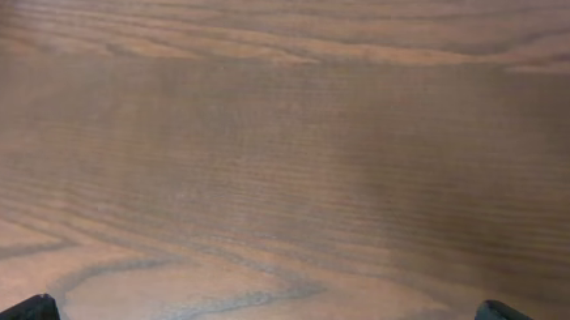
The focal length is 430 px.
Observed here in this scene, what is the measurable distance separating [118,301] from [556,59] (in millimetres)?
363

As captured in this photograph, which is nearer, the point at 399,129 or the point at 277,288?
the point at 277,288

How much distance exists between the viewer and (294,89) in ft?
1.14

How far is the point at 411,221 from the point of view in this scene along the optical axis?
28.8 centimetres

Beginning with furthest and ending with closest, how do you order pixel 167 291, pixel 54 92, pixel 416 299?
pixel 54 92
pixel 167 291
pixel 416 299

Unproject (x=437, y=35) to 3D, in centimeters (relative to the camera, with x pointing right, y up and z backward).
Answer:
(12.0, 9.8, -34.5)

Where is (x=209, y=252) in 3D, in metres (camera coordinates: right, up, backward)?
(-0.054, -0.067, -0.300)

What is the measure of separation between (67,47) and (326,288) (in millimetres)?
338

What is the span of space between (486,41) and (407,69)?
64 millimetres

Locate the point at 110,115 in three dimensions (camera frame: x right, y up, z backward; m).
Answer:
(-0.154, 0.039, -0.367)

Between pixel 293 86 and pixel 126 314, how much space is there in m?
0.21

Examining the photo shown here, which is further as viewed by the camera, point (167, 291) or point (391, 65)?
point (391, 65)

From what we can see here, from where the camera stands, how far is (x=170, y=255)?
0.30 meters

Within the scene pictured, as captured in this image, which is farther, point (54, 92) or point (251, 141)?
point (54, 92)

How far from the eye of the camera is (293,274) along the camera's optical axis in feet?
0.93

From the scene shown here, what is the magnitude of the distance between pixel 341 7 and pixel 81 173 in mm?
263

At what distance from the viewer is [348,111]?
330 millimetres

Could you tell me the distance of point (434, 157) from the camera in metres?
0.30

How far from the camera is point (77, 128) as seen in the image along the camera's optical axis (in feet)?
1.21

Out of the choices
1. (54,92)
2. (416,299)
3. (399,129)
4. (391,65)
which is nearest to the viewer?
(416,299)

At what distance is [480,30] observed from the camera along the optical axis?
34.1 centimetres

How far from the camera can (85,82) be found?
388 millimetres

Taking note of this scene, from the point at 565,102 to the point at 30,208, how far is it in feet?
1.37
